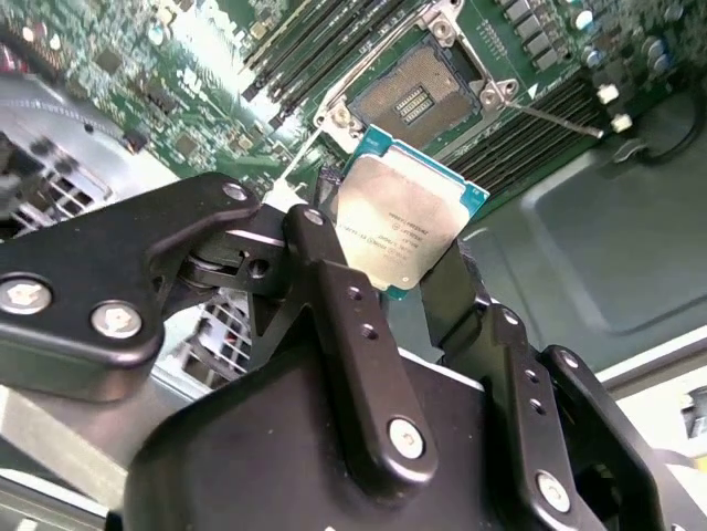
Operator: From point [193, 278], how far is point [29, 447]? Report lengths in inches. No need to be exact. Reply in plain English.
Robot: Point [193, 278] and point [29, 447] sit about 2 inches from each other.
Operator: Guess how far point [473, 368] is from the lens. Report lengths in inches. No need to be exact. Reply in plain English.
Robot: The image puts point [473, 368] at a depth of 4 inches.
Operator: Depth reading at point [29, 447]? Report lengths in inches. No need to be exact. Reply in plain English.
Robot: Judging by eye, point [29, 447] is 2 inches from the camera.
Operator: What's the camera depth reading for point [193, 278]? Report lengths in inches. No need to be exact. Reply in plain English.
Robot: Point [193, 278] has a depth from the camera of 4 inches.
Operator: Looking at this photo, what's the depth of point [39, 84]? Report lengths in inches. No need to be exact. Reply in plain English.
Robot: The distance between the lens and point [39, 84] is 10 inches.
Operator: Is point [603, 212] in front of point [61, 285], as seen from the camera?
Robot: No.
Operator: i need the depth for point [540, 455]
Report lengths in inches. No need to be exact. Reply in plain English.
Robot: The distance between the camera and point [540, 455] comes out to 3 inches.
